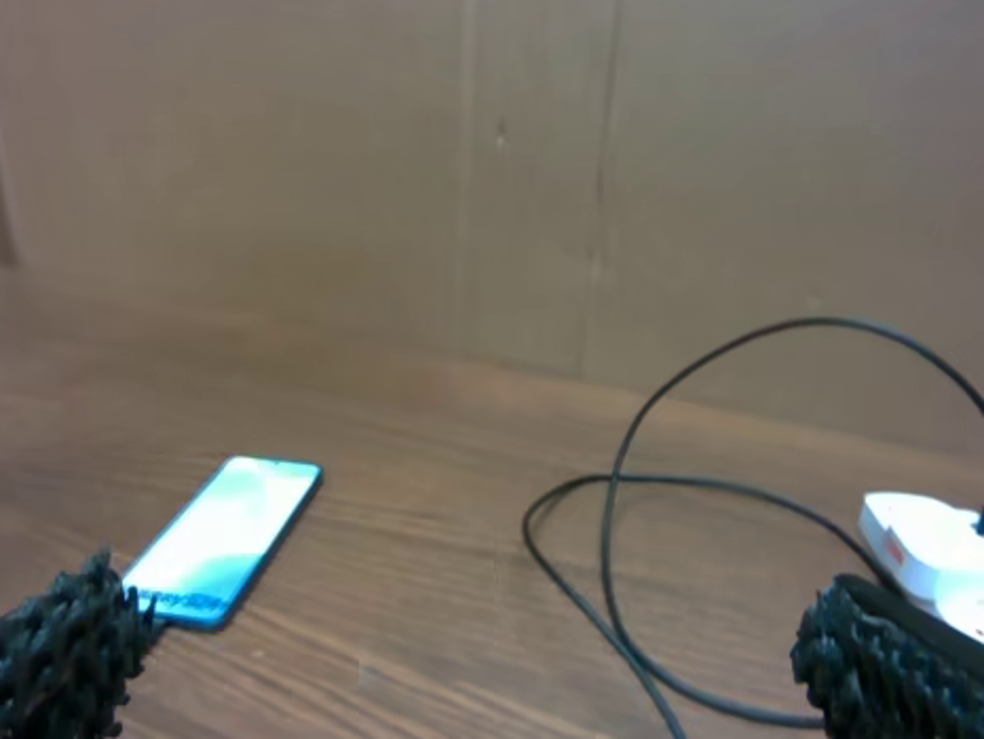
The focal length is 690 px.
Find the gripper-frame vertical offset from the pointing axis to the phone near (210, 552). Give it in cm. 21.6cm down
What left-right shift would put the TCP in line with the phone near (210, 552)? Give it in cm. 17.5cm left
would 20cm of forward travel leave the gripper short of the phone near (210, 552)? yes
